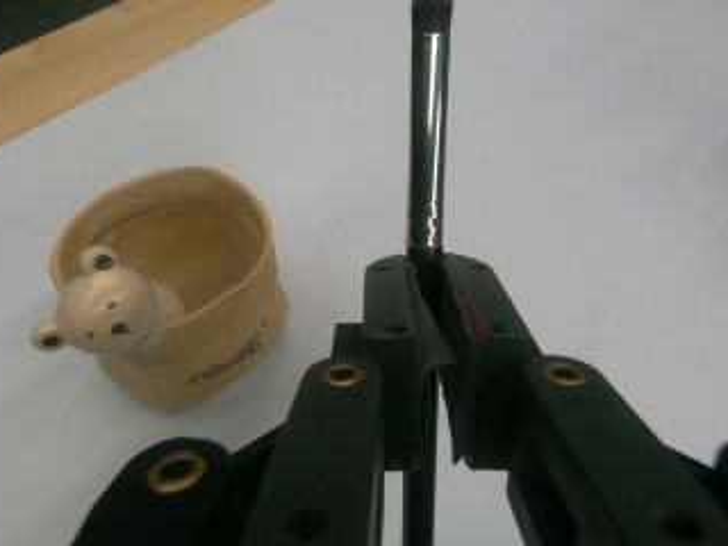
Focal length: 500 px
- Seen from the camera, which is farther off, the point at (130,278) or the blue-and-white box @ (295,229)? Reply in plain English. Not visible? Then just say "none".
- none
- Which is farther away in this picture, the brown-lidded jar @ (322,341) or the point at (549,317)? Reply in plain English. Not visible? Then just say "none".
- none
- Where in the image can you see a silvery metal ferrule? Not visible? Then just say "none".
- (428,137)
